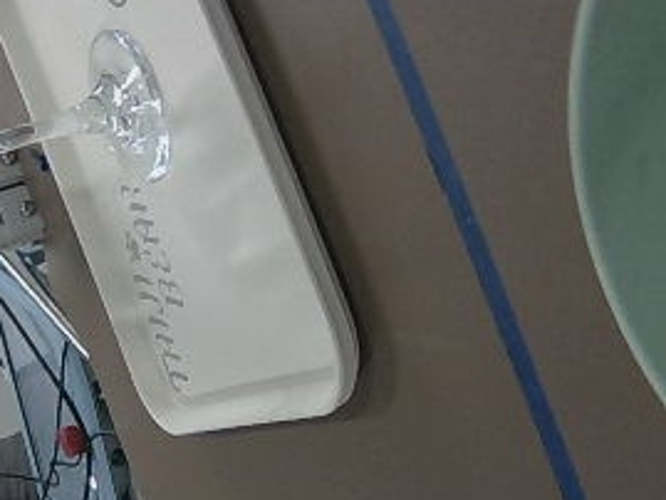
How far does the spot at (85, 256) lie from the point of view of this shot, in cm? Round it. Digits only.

63

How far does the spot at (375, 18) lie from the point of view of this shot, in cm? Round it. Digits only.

35

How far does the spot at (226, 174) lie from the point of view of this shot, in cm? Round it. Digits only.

46

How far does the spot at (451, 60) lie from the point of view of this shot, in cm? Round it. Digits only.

33

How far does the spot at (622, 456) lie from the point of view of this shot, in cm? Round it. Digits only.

33

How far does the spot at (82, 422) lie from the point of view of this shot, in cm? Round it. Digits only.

100

